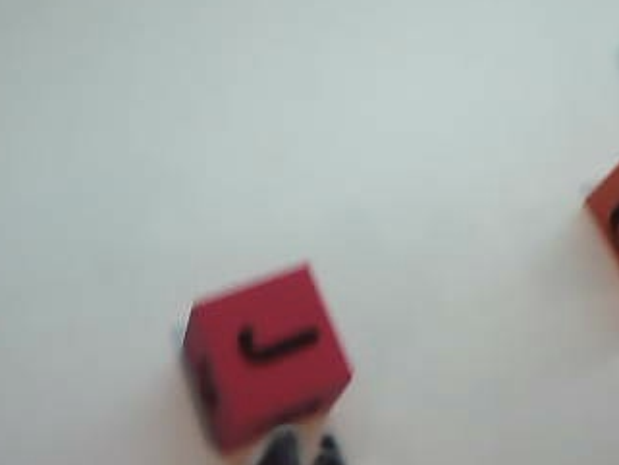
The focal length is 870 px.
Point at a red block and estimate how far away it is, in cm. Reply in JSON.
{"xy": [267, 361], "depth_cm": 35.0}
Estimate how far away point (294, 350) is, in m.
0.355
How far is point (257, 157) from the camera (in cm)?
45.5
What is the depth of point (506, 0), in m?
0.559
